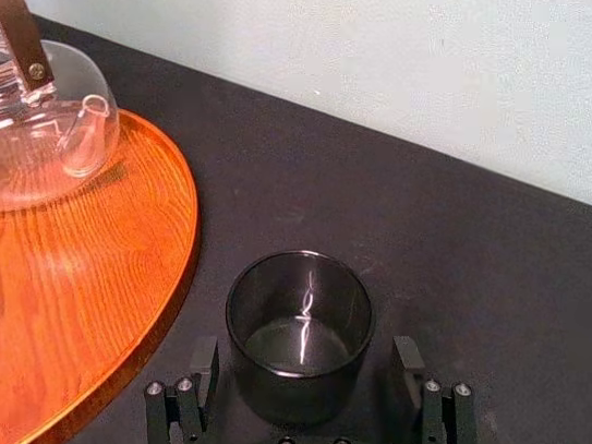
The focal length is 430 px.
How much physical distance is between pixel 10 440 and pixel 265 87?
35.0cm

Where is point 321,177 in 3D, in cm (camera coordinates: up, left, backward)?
(3.5, -1.9, -33.6)

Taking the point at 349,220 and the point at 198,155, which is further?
the point at 198,155

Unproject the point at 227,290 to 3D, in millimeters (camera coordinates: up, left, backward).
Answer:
(-42, 42, -261)

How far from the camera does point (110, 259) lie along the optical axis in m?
0.270

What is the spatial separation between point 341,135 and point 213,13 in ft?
0.584

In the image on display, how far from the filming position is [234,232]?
0.965ft

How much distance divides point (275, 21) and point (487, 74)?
0.609 feet

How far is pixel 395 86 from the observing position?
1.163 ft

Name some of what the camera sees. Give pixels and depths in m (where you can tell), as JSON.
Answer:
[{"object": "table", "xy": [484, 268], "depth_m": 0.276}, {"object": "tray", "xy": [70, 278], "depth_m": 0.259}, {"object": "glass", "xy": [301, 301]}]

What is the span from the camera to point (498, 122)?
0.326 metres

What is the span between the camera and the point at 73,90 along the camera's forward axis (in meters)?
0.280

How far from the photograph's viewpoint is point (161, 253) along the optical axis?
10.76 inches

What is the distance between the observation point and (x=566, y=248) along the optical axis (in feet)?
0.950

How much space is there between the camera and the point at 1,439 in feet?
0.638

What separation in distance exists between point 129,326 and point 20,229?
11.9cm

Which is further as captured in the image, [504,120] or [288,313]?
[504,120]

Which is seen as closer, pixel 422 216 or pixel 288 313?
pixel 288 313
